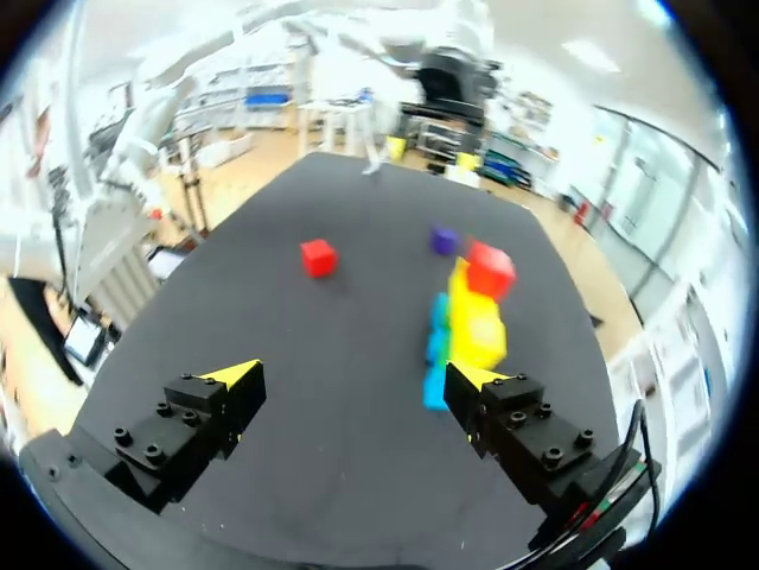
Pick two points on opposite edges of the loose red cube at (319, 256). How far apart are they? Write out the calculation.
True size ≈ 4.6 cm
Edge pixels: (317, 238), (322, 276)
Size in the image = √((322 − 317)² + (276 − 238)²) = 38 px
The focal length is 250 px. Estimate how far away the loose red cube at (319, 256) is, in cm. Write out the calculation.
Depth = focal length × true size / size in the image = 250 × 4.6 / 38 = 30.3 cm
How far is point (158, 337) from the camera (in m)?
0.20
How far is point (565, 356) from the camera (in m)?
0.26
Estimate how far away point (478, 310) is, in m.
0.18
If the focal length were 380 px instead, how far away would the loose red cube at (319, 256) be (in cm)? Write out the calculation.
Depth = focal length × true size / size in the image = 380 × 4.6 / 38 = 46.0 cm
